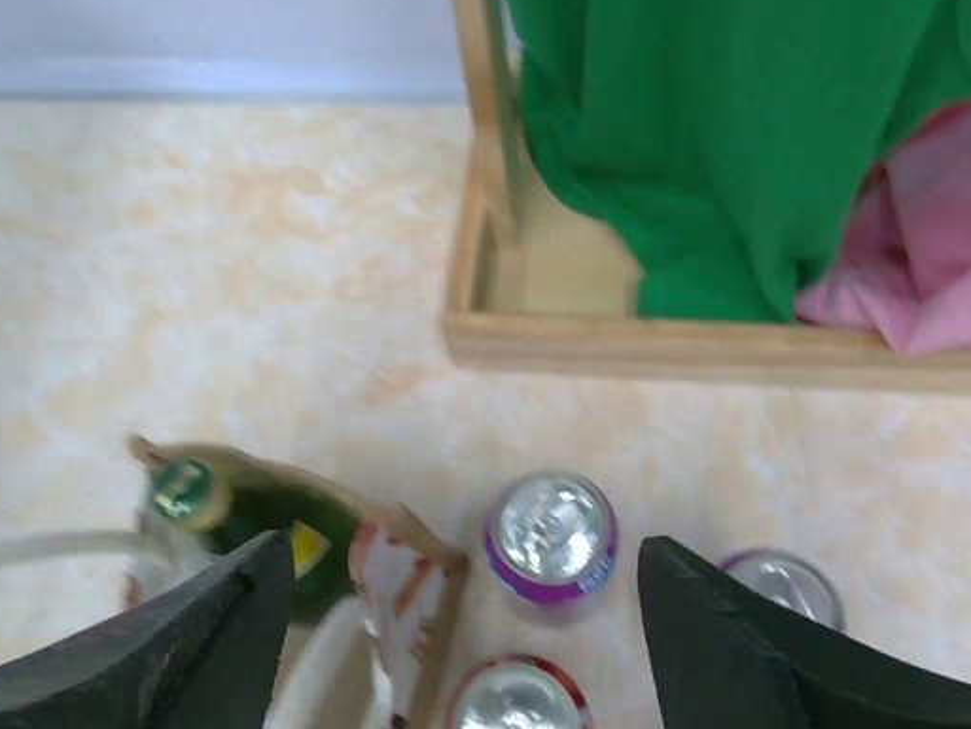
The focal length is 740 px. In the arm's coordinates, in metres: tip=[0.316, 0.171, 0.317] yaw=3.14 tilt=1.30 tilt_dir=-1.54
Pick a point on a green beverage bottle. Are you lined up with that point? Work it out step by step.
Green beverage bottle: pixel (224, 512)
Going straight down, the gripper lands at: (524, 672)
Error right in the picture ≈ -0.118 m
Error up in the picture ≈ 0.057 m
Picture right, in the arm's axes = (cos(yaw), sin(yaw)) = (cos(3.14), sin(3.14)) = (-1.000, 0.002)
Picture up, in the arm's axes = (-sin(yaw), cos(yaw)) = (-0.002, -1.000)
Move = error right × picture right + error up × picture up = -0.118 × (-1.000, 0.002) + 0.057 × (-0.002, -1.000) = (0.118, -0.057) m
New position = tip + move = (0.316, 0.171) + (0.118, -0.057) = (0.434, 0.114) m
Distance to move = √(0.118² + (-0.057)²) = 0.131 m
Lined up (within 0.02 m)? 0.131 ≥ 0.02, so no
